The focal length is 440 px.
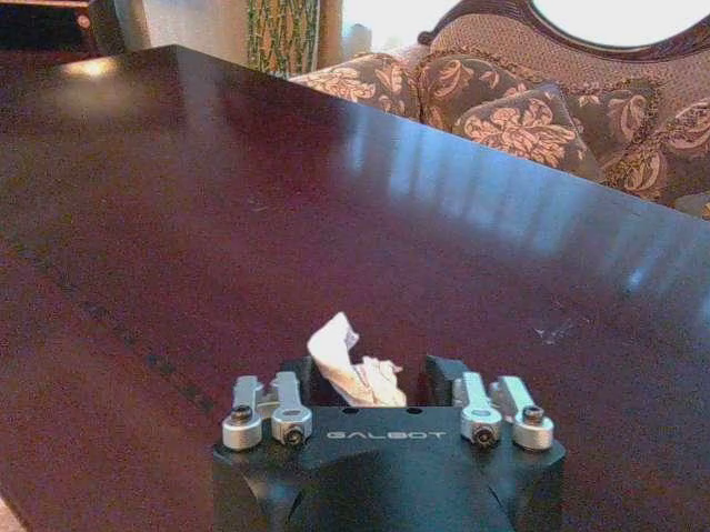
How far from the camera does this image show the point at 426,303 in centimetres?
26.0

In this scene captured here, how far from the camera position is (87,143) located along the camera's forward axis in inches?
15.19

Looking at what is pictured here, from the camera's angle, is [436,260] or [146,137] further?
[146,137]

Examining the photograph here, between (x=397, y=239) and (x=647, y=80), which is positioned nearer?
(x=397, y=239)

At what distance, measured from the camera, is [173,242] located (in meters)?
0.29

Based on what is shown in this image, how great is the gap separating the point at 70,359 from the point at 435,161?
12.74 inches

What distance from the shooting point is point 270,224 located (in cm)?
31.1

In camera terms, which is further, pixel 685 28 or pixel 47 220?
pixel 685 28

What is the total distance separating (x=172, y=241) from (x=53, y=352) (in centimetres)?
10.0

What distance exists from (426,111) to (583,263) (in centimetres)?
124.1

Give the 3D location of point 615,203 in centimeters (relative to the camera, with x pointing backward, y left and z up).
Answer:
(-36.6, -21.9, 5.2)

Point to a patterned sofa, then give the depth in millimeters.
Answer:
(521, 110), 1223 millimeters

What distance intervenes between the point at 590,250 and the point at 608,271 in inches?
0.90

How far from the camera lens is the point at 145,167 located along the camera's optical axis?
14.24 inches

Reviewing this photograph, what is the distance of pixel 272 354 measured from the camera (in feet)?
0.73

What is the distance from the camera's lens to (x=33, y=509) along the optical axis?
0.517ft

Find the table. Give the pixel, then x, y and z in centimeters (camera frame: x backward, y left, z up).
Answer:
[223, 200], at (-33.1, 10.0, 5.0)

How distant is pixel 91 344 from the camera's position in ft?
0.71

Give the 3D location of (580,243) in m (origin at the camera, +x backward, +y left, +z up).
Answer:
(-0.318, -0.165, 0.016)
